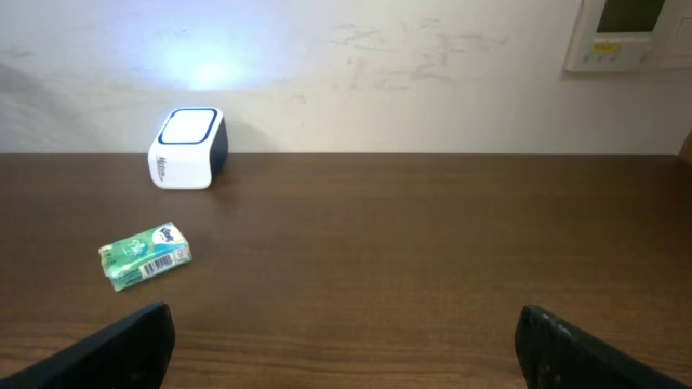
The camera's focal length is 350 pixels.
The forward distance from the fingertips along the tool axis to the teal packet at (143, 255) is 21.3 cm.
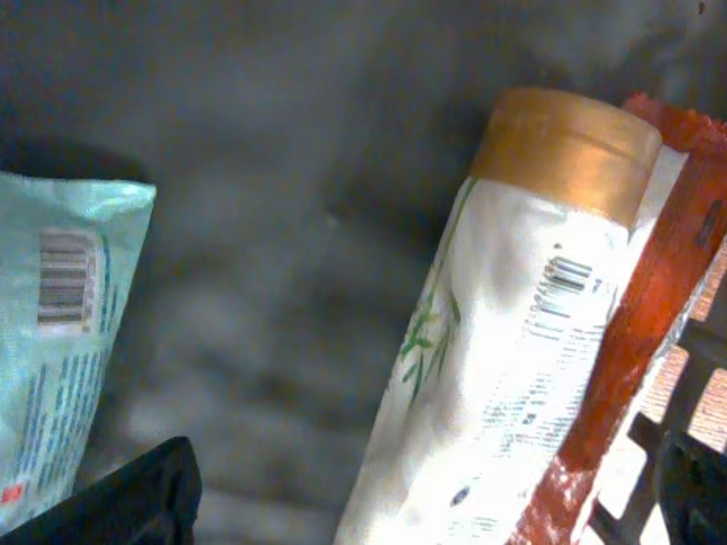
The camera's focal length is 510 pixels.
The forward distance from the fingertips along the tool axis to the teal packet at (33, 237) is 4.5 cm.
